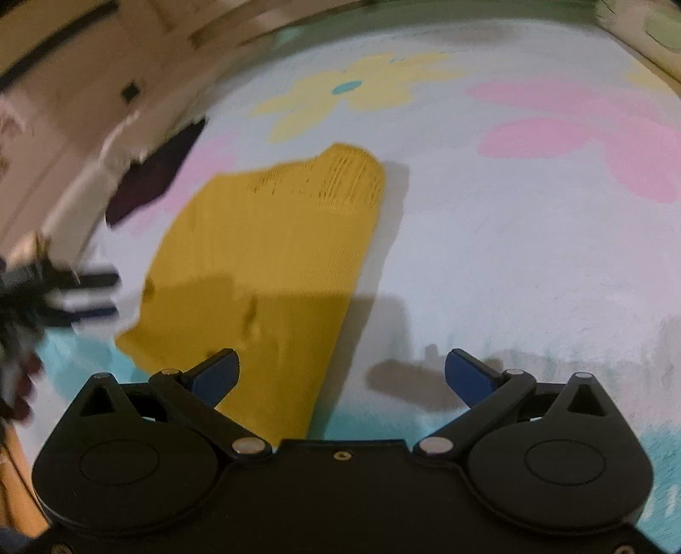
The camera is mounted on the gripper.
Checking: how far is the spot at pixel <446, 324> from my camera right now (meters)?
about 0.177 m
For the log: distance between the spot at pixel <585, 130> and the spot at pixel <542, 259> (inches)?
about 6.8 in
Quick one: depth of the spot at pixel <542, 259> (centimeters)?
about 17.6 cm
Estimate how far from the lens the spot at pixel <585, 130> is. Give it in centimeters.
about 21.7 cm
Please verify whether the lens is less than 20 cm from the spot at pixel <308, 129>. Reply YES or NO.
NO
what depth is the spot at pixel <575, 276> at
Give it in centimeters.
about 16.0 cm
